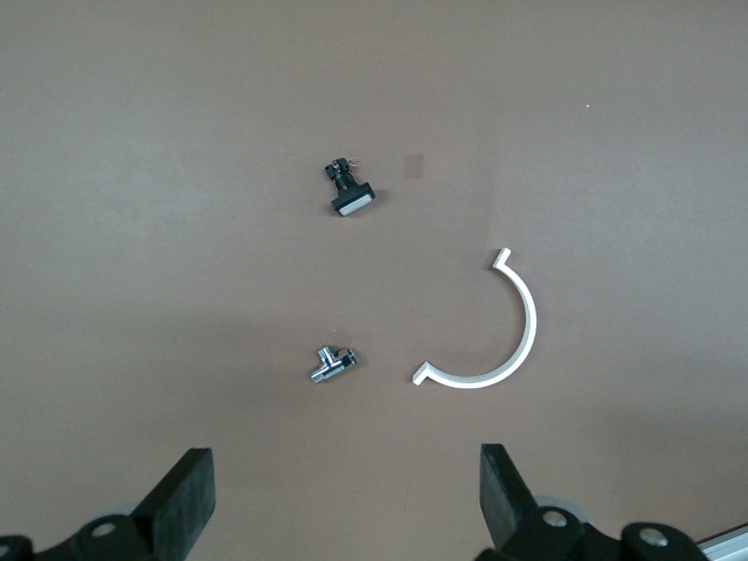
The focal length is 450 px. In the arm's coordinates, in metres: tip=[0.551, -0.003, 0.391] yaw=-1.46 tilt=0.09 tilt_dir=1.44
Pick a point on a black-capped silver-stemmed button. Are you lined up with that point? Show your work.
Black-capped silver-stemmed button: pixel (348, 196)
Where the gripper would land: (398, 314)
Offset right in the picture ≈ -0.055 m
Offset up in the picture ≈ 0.142 m
Picture right, in the arm's axes = (cos(yaw), sin(yaw)) = (cos(-1.46), sin(-1.46)) = (0.111, -0.994)
Picture up, in the arm's axes = (-sin(yaw), cos(yaw)) = (0.994, 0.111)
Move = offset right × picture right + offset up × picture up = -0.055 × (0.111, -0.994) + 0.142 × (0.994, 0.111) = (0.135, 0.070) m
Target = tip + move = (0.551, -0.003) + (0.135, 0.070) = (0.686, 0.067) m
Distance to move = √(0.135² + 0.070²) = 0.152 m
Lined up (within 0.02 m)? 0.152 ≥ 0.02, so no
